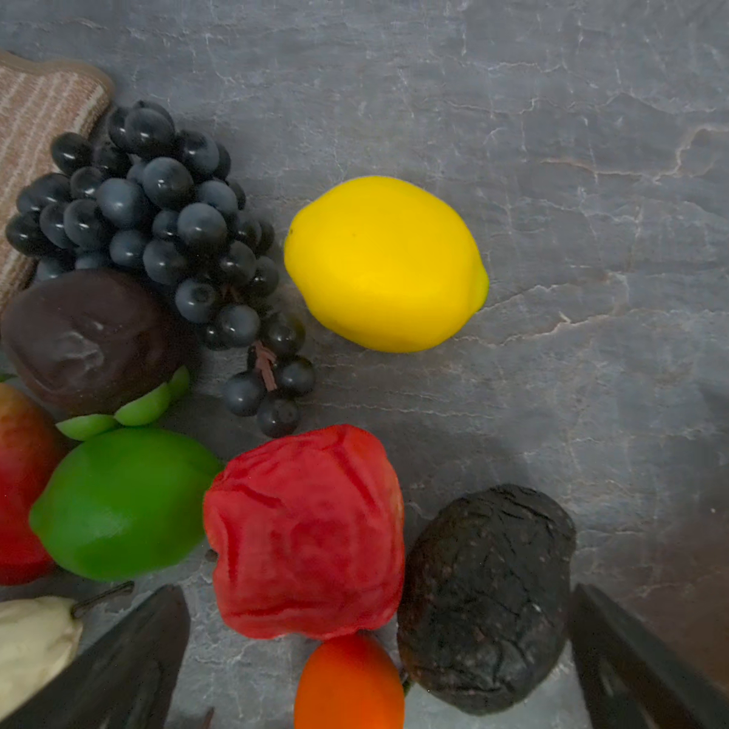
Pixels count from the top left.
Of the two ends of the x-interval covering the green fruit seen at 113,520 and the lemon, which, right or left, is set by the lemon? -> Right
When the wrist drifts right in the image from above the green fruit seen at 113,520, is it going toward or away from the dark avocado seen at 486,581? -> Toward
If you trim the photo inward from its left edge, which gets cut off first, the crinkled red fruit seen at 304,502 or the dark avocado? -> The crinkled red fruit
